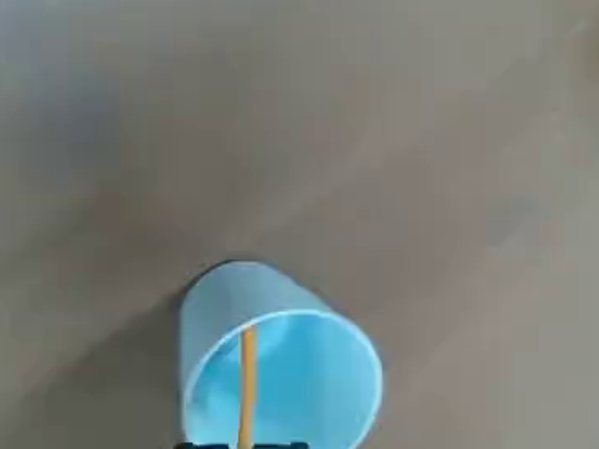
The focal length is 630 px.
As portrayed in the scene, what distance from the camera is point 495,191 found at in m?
0.330

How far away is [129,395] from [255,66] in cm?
16.5

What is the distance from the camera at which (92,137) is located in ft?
0.847

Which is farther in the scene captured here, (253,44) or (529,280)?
(529,280)

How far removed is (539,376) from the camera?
385mm

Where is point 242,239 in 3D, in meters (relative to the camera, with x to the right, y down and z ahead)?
(-0.027, 0.007, 0.293)

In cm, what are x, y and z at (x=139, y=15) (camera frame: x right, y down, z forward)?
(-6.2, -8.1, 25.0)

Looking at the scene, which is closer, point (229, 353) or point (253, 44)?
point (253, 44)

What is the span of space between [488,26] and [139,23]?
0.516 ft

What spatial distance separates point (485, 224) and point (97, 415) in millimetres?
220

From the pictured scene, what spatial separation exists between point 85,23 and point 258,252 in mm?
121

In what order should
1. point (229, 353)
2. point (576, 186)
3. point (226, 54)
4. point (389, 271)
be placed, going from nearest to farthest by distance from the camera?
point (226, 54), point (229, 353), point (389, 271), point (576, 186)

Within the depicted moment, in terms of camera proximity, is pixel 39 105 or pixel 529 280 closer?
pixel 39 105

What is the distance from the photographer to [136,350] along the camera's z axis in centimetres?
29.4

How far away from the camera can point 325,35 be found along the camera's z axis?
0.905ft

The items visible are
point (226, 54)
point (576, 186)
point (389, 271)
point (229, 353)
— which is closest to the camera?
point (226, 54)

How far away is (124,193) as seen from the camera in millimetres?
269

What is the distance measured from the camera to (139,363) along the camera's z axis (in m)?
0.296

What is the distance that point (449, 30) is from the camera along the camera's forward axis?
0.963ft

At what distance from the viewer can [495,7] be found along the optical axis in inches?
11.70

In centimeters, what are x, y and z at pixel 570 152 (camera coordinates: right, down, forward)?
(14.1, -3.7, 33.7)

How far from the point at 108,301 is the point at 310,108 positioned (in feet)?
0.410

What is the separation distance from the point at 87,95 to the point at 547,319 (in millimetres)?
280
